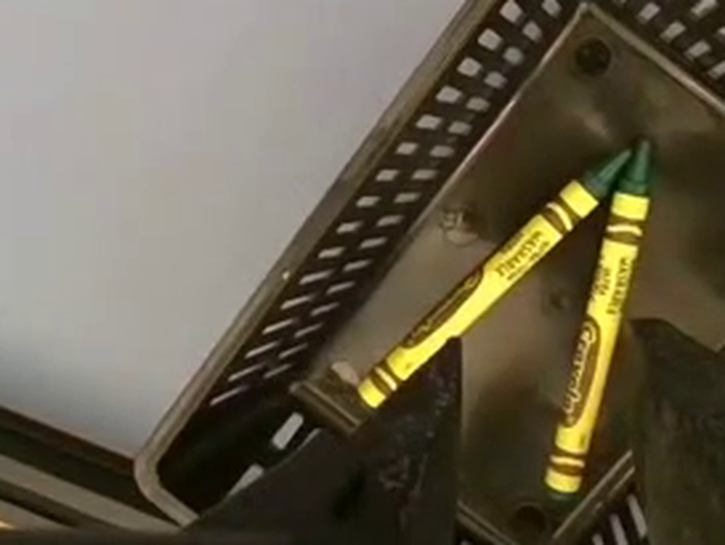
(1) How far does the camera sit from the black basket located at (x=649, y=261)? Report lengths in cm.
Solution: Approximately 21.6 centimetres.
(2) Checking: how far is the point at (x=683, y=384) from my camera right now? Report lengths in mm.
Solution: Approximately 82 millimetres.
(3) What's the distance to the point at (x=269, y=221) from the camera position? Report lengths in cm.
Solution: Approximately 23.7 centimetres.
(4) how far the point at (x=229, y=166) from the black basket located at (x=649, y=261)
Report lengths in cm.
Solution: Approximately 11.4 centimetres.
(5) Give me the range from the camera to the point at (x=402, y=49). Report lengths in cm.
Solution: Approximately 21.8 centimetres.
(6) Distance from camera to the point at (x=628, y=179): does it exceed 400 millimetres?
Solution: No.
